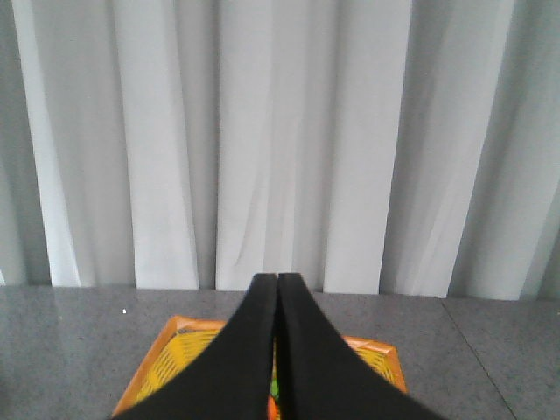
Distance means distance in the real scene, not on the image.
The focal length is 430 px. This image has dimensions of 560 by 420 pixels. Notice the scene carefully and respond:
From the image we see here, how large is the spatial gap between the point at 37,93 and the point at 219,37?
266 millimetres

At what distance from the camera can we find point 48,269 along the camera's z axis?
719 mm

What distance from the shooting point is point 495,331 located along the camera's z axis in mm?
683

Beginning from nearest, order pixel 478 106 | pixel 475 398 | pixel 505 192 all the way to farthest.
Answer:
pixel 475 398 → pixel 478 106 → pixel 505 192

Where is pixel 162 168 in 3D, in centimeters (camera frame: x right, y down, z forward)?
(-16.9, -4.6, 63.4)

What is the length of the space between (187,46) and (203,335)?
0.380 m

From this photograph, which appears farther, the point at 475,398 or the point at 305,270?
the point at 305,270

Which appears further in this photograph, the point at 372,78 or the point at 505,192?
the point at 505,192

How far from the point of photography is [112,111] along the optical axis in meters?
0.622

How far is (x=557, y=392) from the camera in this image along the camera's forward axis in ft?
1.897

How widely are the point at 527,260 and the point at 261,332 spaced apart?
0.771m

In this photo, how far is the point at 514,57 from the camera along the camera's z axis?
62.4 centimetres

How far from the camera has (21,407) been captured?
498 mm

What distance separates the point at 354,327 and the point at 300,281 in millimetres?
591

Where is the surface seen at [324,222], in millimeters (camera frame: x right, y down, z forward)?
(76, 37, 691)

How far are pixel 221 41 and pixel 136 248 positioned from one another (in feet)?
1.158

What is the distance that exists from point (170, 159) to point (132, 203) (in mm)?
102

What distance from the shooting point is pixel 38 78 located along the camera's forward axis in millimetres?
594

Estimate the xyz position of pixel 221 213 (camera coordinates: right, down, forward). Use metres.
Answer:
(-0.085, 0.022, 0.661)

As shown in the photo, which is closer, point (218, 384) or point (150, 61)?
point (218, 384)

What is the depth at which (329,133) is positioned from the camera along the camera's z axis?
0.638 metres

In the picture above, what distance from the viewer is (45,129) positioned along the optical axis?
24.63 inches

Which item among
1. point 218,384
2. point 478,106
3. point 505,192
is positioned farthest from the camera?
point 505,192
